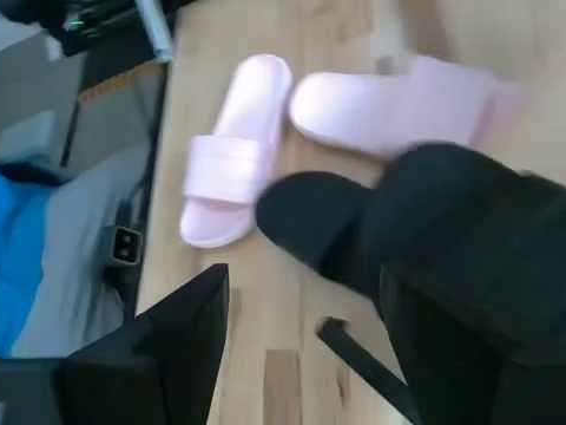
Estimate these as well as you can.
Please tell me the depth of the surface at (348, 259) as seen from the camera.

34.2 cm

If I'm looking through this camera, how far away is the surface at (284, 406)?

36.2 cm

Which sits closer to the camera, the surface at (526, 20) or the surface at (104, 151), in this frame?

the surface at (526, 20)

